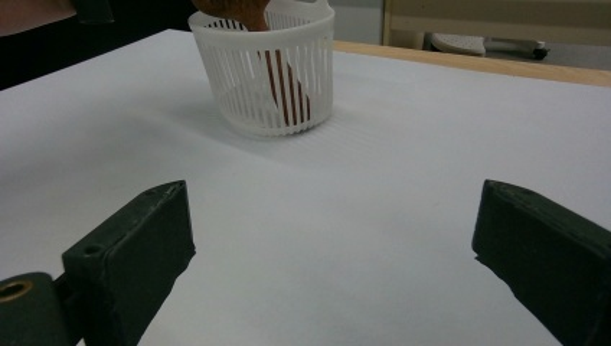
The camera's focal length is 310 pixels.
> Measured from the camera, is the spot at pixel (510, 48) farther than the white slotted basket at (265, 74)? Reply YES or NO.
YES
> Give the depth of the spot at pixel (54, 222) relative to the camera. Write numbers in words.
Twenty-three centimetres
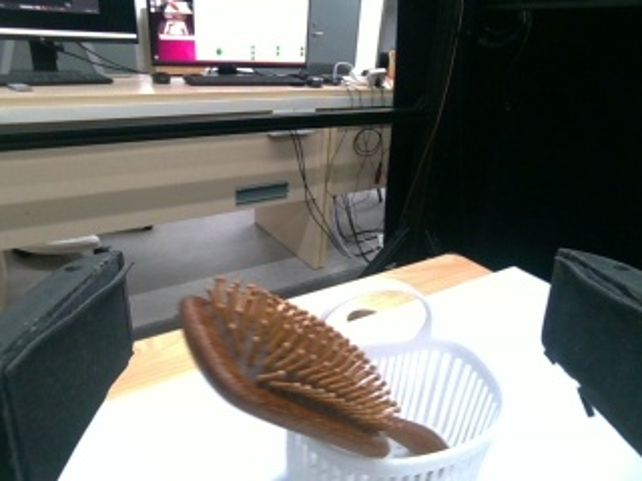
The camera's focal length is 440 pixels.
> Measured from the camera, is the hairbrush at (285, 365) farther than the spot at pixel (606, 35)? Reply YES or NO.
NO
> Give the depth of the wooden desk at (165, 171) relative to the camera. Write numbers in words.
One hundred thirty-five centimetres
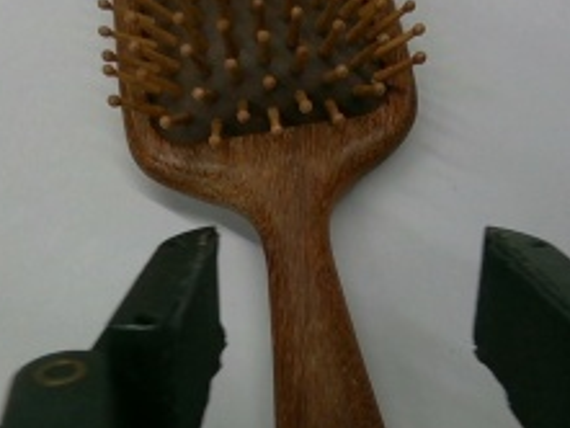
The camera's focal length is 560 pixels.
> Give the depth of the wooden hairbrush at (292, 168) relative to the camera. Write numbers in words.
Fifteen centimetres
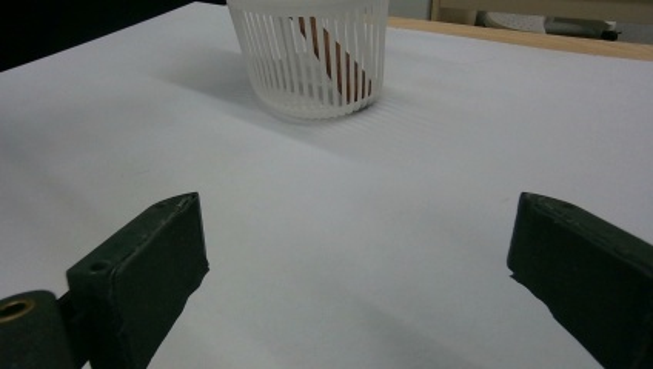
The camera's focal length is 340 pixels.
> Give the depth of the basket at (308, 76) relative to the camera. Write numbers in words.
Twenty-five centimetres
